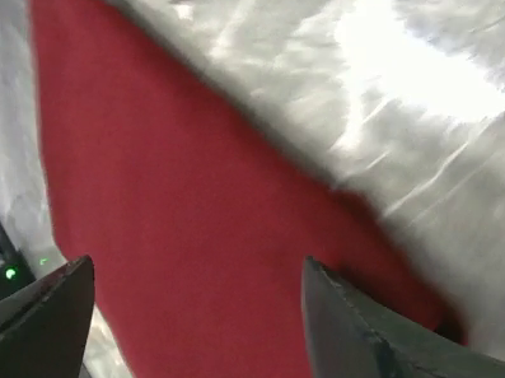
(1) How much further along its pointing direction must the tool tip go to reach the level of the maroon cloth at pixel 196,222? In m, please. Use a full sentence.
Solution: Counting only the direction the gripper points, the maroon cloth at pixel 196,222 is ahead of the jaw tips by 0.049 m.
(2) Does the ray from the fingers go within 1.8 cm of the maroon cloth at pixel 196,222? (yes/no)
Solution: no
